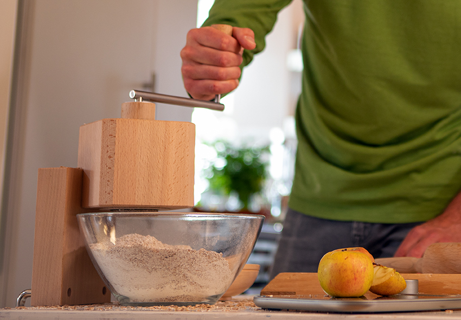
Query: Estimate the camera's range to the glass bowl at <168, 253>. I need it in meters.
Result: 0.879
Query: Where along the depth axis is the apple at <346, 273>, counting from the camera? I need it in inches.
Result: 33.9
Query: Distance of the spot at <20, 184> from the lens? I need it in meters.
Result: 1.037
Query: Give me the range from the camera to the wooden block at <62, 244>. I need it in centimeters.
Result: 94.1
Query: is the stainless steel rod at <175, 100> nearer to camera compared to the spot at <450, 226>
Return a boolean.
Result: true
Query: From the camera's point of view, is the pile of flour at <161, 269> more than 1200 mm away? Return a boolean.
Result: false
